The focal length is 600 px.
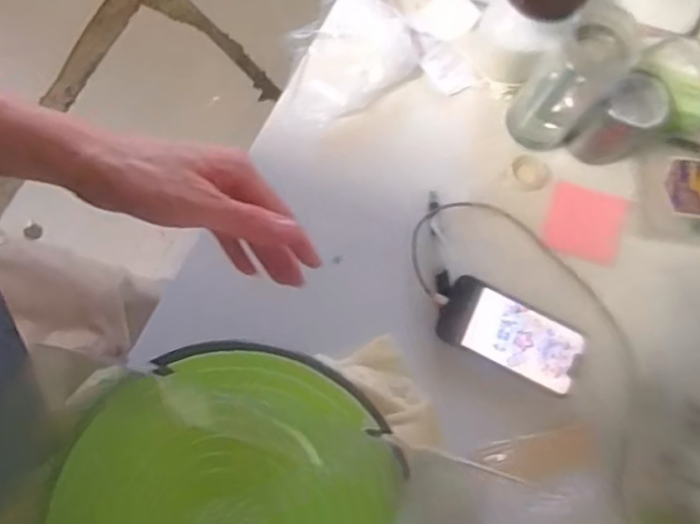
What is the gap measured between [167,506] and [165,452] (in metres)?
0.04

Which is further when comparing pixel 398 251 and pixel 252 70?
pixel 252 70

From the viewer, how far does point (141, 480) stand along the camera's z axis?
472mm

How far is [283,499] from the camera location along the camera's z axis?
472mm

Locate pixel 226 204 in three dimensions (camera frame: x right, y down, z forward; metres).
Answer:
(-0.074, -0.035, 0.354)

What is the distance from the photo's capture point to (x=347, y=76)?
2.189ft

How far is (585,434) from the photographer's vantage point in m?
0.61

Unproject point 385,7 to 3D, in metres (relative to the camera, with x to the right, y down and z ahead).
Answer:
(0.039, -0.287, 0.661)

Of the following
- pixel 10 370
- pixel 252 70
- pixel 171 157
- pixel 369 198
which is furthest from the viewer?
pixel 252 70

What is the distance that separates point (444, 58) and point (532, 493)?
1.535ft

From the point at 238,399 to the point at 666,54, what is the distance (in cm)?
54.2

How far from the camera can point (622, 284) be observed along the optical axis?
638mm

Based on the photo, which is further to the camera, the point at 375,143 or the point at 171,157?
the point at 375,143

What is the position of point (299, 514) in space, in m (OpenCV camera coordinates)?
(-0.039, 0.192, 0.470)

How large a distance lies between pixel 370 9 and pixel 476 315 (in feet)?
1.19

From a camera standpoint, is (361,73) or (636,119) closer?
(636,119)

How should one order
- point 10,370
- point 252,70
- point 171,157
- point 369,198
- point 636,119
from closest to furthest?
point 171,157
point 10,370
point 636,119
point 369,198
point 252,70

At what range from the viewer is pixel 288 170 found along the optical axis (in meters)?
0.66

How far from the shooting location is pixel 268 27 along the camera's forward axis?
179.6 cm

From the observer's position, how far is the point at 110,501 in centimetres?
46.8

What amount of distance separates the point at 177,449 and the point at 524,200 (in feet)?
1.41

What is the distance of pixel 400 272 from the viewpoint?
634 mm

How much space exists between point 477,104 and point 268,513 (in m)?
0.47
